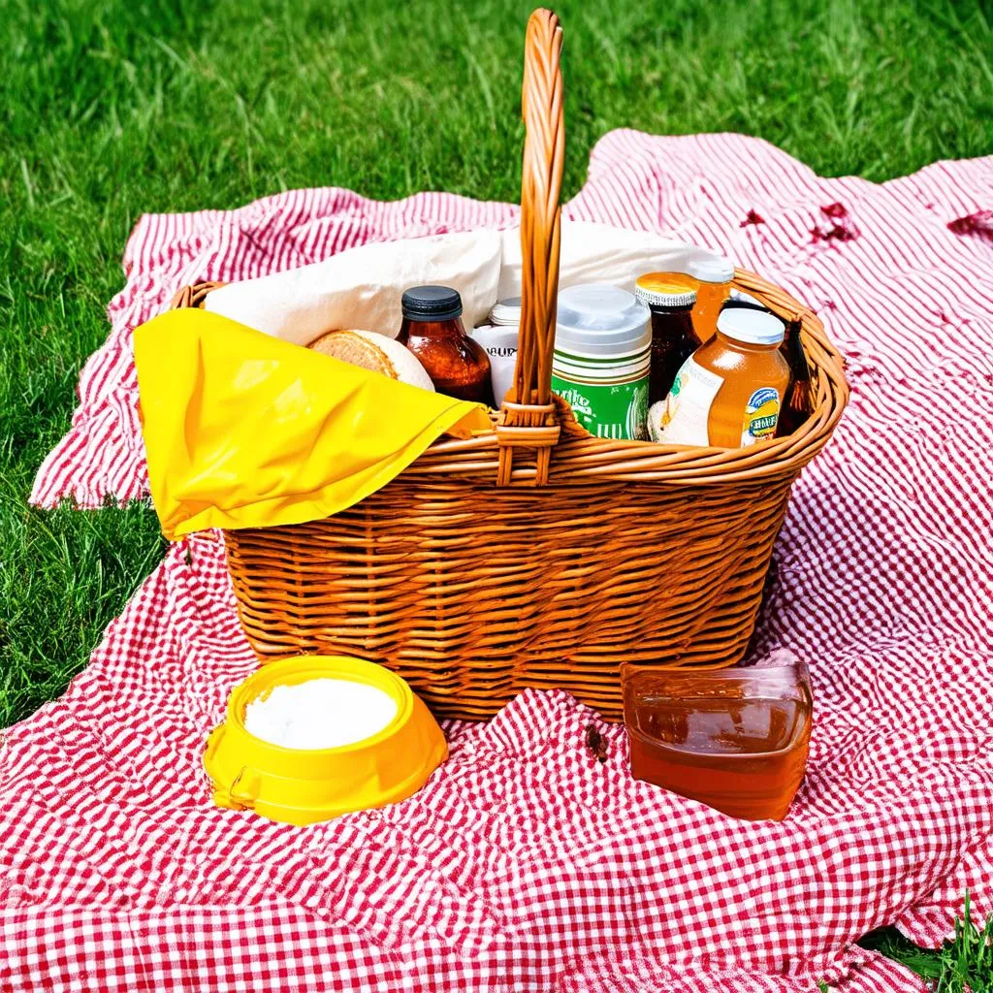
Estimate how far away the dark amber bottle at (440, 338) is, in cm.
174.4
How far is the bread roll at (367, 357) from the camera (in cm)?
172.2
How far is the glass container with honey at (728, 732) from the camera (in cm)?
165.6
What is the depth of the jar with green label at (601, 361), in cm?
169.5
